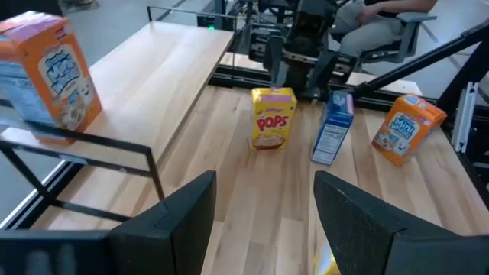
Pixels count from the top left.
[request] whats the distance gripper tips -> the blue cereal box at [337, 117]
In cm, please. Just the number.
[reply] 33.4
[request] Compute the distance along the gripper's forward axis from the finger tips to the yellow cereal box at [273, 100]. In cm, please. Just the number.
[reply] 32.3
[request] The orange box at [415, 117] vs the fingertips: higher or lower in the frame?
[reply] higher
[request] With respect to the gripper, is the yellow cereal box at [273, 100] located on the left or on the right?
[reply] right
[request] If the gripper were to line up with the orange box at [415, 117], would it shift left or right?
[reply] right
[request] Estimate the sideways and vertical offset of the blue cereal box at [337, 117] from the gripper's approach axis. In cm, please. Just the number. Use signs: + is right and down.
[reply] [13.9, 4.9]
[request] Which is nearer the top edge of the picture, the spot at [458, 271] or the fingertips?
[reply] the fingertips
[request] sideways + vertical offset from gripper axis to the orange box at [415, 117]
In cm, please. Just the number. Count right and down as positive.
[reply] [29.0, 5.6]
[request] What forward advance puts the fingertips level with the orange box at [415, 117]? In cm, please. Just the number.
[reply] 32.8
